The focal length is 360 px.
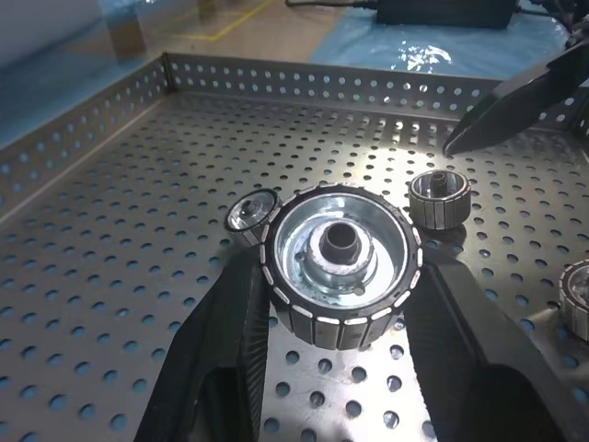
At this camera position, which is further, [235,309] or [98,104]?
[98,104]

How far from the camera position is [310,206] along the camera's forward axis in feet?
0.32

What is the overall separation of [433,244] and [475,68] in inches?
12.29

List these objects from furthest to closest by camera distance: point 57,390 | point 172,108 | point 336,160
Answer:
1. point 172,108
2. point 336,160
3. point 57,390

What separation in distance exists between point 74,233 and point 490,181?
29.8 cm

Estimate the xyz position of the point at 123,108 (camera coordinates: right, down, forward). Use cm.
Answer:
(-16.8, -11.3, 35.0)

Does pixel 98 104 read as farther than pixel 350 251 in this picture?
Yes

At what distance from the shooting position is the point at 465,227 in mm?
232

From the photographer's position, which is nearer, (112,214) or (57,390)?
(57,390)

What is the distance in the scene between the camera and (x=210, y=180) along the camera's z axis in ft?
0.92

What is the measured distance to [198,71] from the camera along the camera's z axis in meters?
0.40

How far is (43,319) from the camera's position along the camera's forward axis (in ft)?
0.62

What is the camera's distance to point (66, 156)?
0.30 metres

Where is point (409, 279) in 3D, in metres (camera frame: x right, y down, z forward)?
(0.026, 0.013, 0.084)

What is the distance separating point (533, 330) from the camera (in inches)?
6.90

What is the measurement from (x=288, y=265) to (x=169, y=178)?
0.22 metres

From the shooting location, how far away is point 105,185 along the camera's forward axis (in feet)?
0.92

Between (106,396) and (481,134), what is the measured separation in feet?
0.71

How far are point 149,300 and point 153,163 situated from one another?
147mm

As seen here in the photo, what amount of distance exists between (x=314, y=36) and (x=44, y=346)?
534 mm

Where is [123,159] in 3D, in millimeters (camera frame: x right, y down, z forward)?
(-147, -55, 309)

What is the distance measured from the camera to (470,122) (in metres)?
0.17

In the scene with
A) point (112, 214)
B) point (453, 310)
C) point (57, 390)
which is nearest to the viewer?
point (453, 310)
